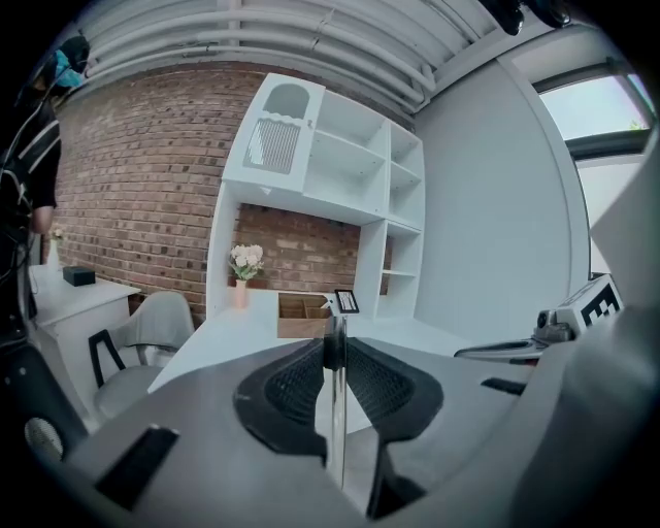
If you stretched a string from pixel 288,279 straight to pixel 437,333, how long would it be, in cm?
83.4cm.
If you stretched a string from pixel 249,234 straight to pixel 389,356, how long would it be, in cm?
88.1cm.
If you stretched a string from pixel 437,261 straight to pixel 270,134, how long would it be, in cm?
100.7cm.
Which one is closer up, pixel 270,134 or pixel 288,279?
Pixel 270,134.
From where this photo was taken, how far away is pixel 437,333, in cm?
62.6cm.
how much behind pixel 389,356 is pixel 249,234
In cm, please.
70.8cm.
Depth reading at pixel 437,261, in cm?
76.5cm.
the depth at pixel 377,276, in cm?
73.5cm.
